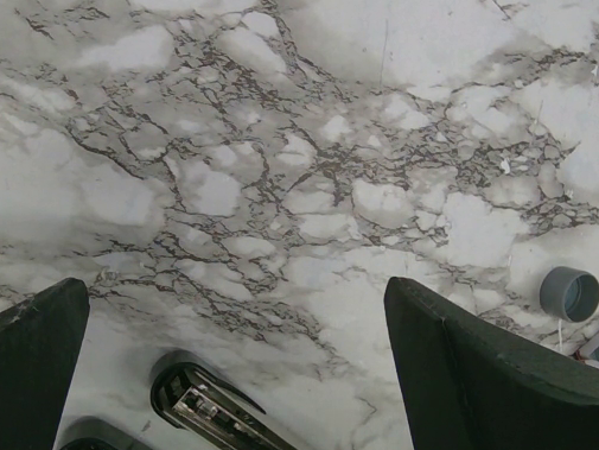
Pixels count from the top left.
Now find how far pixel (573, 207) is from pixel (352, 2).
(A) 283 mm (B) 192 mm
(B)
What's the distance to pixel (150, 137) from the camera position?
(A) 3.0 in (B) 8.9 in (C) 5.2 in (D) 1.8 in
(B)
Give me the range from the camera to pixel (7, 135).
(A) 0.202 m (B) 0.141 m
(A)
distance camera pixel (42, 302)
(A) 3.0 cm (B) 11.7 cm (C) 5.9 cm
(B)
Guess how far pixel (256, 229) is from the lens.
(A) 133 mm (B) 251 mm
(B)
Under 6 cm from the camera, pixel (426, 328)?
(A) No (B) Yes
(A)
